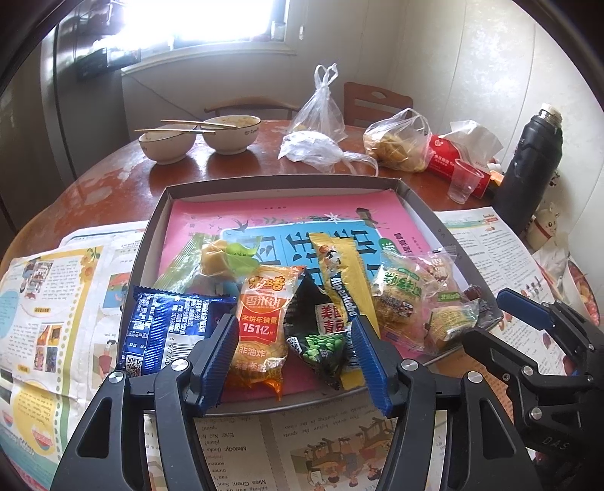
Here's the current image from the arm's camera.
the orange rice-cracker packet at pixel (x=261, y=321) distance to camera (millimetres): 140
the blue packet at pixel (x=166, y=329) camera range (millimetres): 109
depth of the shallow grey box at pixel (x=151, y=227) (millimetres): 186
farther from lens, the yellow stick at pixel (x=340, y=276) or the black green-pea packet at pixel (x=321, y=332): yellow stick
depth reading for the surface at (x=213, y=443) (millimetres): 109
depth reading for the surface at (x=476, y=213) (millimetres): 337
estimated depth of the surface at (x=147, y=281) (millimetres): 162
lens-to-surface at (x=325, y=416) distance (millimetres): 131
